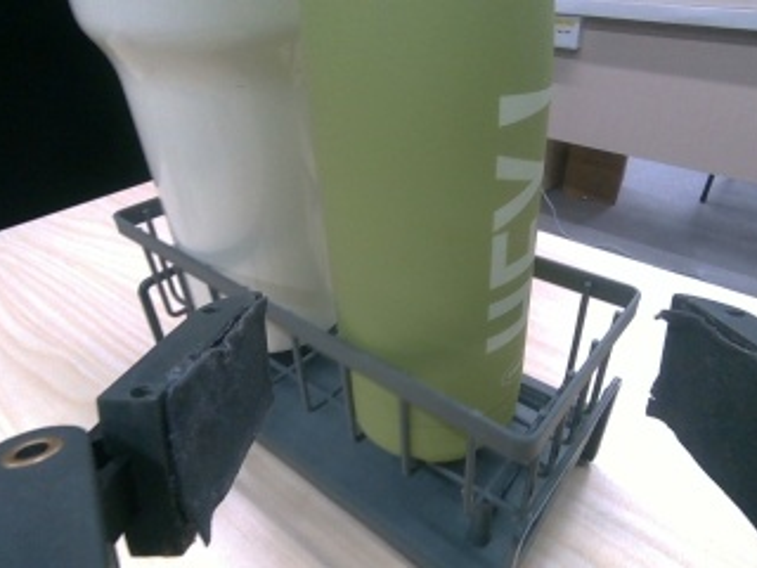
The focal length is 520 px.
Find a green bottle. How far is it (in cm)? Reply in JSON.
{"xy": [429, 69], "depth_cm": 11.8}
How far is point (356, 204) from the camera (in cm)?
14.3
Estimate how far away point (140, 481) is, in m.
0.066
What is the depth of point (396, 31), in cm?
11.5
